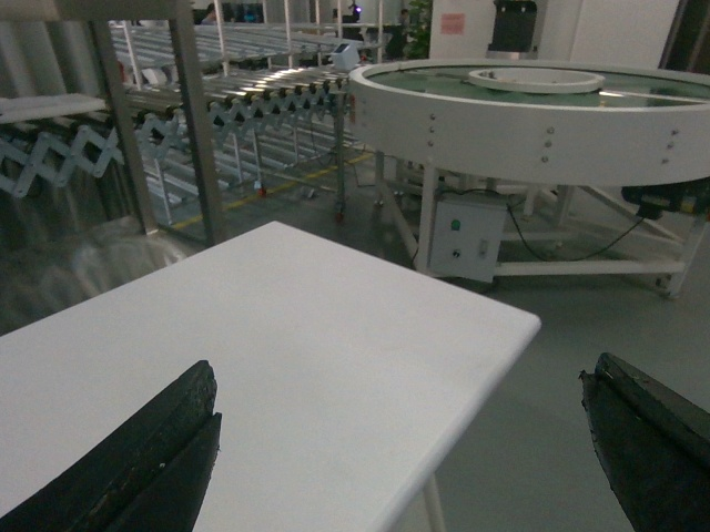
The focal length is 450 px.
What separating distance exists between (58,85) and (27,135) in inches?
29.64

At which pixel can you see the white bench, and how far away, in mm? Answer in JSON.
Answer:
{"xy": [311, 345], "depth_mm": 530}

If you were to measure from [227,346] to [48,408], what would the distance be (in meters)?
0.182

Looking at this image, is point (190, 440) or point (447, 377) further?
point (447, 377)

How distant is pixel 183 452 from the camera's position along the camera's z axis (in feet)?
0.280

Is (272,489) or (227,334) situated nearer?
(272,489)

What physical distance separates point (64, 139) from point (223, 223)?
0.691 metres

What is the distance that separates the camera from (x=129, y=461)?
7.2 cm

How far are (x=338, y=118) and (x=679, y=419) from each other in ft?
8.297

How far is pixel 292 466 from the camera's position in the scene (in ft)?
1.260

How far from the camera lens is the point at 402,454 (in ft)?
1.288

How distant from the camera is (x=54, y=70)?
188.0 cm

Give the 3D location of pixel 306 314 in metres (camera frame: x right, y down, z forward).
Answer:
(-0.076, 0.049, 0.586)

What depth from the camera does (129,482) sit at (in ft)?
0.238

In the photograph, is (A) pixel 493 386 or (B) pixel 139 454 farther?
(A) pixel 493 386

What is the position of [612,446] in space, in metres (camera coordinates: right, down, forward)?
(0.051, 0.035, 0.093)

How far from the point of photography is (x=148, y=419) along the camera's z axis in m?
0.079

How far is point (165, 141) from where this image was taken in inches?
65.78
